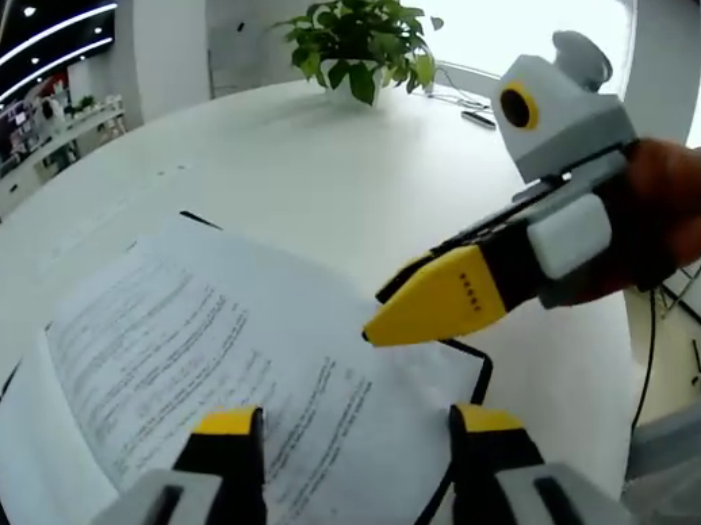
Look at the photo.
(1) If you measured from the camera, would the spot at pixel (268, 81) or the spot at pixel (152, 79) be closer?
Solution: spot at pixel (152, 79)
(2) Determine the additional camera distance of the spot at pixel (200, 61) over the spot at pixel (546, 436). Use m. Digits only.
Solution: 1.835
(3) How far from the spot at pixel (200, 61) is the spot at pixel (152, 79)? Use m. Digits only.
Solution: 0.551
(4) Distance of the spot at pixel (255, 95) from the lens? Use m. Digits only.
Solution: 0.829
(5) Estimate the distance that separates the spot at pixel (255, 95) and the spot at pixel (268, 81). Use m. Digits only.
Solution: 2.102
(6) I need to know: is the spot at pixel (294, 158) nearer the camera than the spot at pixel (437, 378) is?
Solution: no
